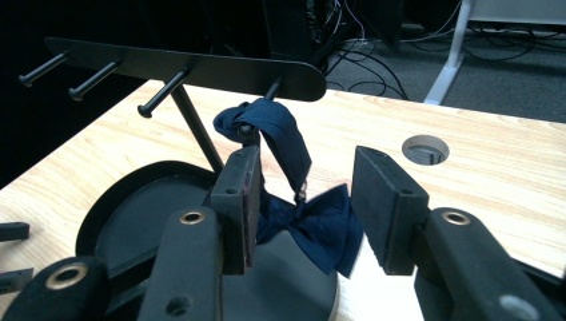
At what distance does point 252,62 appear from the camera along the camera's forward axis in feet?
0.504

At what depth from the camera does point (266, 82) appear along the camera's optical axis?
0.160 m

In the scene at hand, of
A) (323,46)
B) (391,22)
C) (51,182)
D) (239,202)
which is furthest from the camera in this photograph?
(323,46)

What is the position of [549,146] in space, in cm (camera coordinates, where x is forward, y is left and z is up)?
(30.3, -28.0, 1.4)

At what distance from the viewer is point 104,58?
8.46 inches

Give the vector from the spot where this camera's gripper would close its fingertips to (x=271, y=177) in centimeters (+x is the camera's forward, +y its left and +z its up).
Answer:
(24.1, 2.2, -1.4)

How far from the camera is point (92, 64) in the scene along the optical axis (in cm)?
23.0

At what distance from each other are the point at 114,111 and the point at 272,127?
53.5 centimetres

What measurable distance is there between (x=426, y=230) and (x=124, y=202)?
15.10 inches

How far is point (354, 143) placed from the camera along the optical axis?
0.363m

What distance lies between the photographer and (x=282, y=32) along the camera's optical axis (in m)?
1.378

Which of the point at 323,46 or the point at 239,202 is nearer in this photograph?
the point at 239,202

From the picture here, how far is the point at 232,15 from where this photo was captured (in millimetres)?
1410

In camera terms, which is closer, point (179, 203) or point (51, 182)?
point (179, 203)

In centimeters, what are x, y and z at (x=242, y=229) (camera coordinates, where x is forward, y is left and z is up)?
(7.7, 1.1, -1.8)

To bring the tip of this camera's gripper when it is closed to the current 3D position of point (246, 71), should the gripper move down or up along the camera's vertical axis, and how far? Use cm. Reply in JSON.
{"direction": "up", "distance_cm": 5.5}

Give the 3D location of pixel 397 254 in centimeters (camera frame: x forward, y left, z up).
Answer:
(8.0, -3.2, -2.6)

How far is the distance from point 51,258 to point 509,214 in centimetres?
48.6

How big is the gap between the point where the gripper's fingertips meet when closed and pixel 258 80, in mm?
74

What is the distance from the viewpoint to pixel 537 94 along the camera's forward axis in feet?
4.102

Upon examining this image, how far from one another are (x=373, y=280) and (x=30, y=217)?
17.61 inches

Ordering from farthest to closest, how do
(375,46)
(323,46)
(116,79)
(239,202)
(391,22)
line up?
1. (375,46)
2. (323,46)
3. (391,22)
4. (116,79)
5. (239,202)

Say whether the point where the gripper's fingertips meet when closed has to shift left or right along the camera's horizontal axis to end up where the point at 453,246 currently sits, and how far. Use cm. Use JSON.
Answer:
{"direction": "right", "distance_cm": 2.6}

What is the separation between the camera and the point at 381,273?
9.84 inches

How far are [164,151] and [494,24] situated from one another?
1952 millimetres

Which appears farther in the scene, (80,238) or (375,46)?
(375,46)

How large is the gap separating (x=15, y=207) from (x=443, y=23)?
1945 mm
